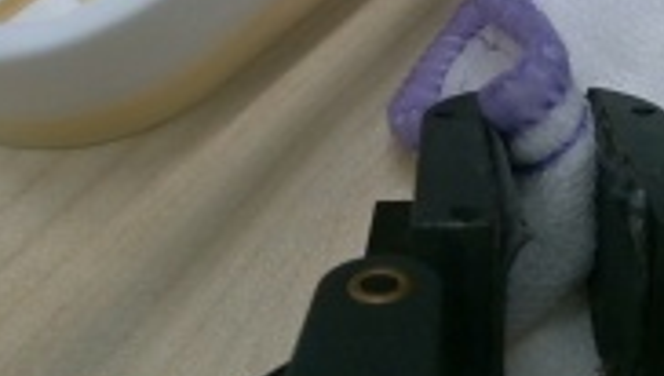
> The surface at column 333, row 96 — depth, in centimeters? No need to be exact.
13
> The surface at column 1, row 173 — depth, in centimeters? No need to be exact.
13
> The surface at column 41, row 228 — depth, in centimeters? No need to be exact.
13
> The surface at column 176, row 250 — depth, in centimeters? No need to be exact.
12
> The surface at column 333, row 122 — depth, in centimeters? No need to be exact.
13
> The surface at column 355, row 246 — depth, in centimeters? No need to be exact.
12
